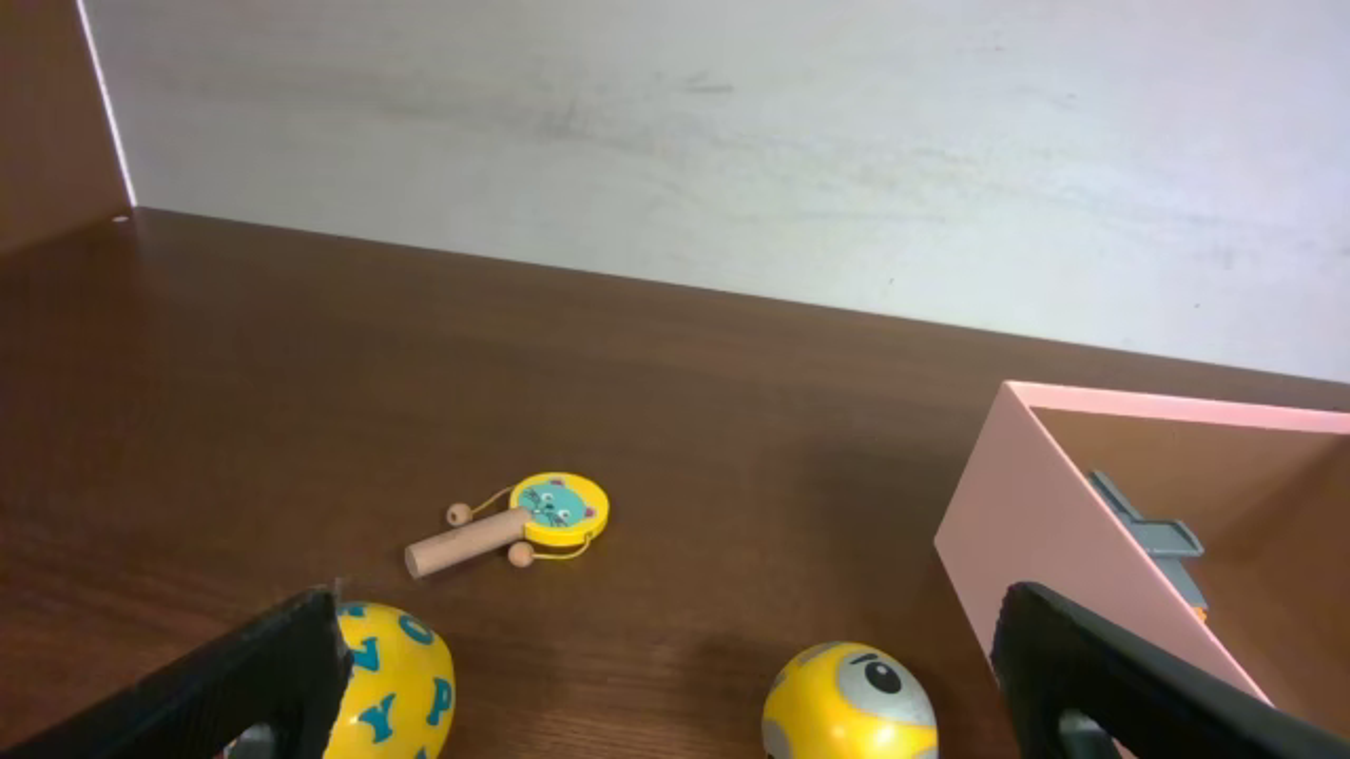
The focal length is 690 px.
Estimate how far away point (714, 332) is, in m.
0.555
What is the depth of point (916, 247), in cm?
59.0
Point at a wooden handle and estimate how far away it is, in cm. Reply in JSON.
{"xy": [460, 545], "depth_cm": 30.7}
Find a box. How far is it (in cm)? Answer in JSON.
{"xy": [1235, 466], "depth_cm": 33.8}
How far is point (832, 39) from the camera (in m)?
0.515
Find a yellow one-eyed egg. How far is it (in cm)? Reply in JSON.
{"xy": [846, 707], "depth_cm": 21.6}
